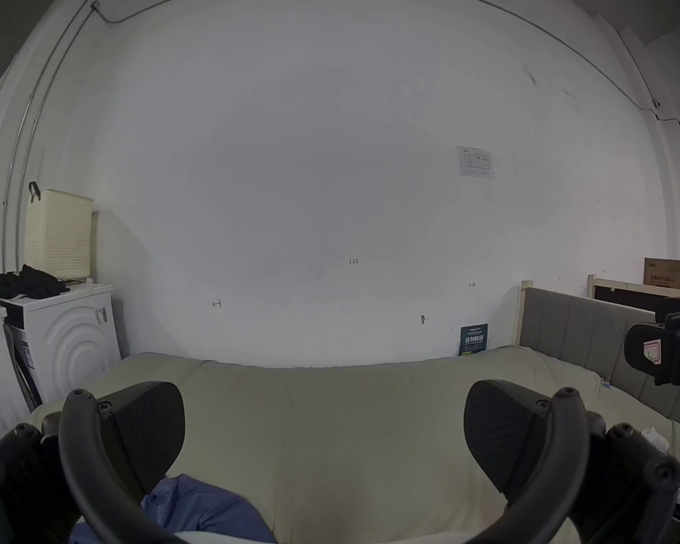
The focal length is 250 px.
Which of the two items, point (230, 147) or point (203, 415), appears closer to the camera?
point (203, 415)

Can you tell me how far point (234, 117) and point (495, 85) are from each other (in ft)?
5.093

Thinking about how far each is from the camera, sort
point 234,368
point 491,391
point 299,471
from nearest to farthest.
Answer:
point 491,391 → point 299,471 → point 234,368

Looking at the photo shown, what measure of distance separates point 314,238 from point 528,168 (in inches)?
51.87

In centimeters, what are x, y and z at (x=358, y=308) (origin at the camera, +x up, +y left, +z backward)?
(-16.6, -8.6, -112.9)

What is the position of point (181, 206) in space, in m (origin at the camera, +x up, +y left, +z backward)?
(0.318, 0.777, -1.035)

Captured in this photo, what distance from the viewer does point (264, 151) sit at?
104.2 centimetres

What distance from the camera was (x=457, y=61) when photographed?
1.041 meters

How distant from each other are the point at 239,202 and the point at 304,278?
0.464 m

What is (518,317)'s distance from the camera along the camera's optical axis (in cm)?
114.8

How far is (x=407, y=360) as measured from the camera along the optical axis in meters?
1.166

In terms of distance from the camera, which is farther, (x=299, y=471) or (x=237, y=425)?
(x=237, y=425)

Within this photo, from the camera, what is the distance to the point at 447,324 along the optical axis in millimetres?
1169

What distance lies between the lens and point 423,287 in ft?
3.754

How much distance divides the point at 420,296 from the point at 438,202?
0.457 meters

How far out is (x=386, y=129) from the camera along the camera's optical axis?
42.03 inches

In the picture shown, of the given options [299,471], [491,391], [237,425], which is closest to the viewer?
[491,391]

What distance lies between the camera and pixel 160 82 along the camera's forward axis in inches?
37.20

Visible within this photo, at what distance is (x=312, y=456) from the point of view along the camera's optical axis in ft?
1.681

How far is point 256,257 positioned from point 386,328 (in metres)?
0.683

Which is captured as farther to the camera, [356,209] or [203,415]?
[356,209]

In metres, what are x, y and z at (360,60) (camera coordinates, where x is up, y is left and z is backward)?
(1.127, -0.128, -1.020)

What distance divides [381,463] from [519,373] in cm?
71.2
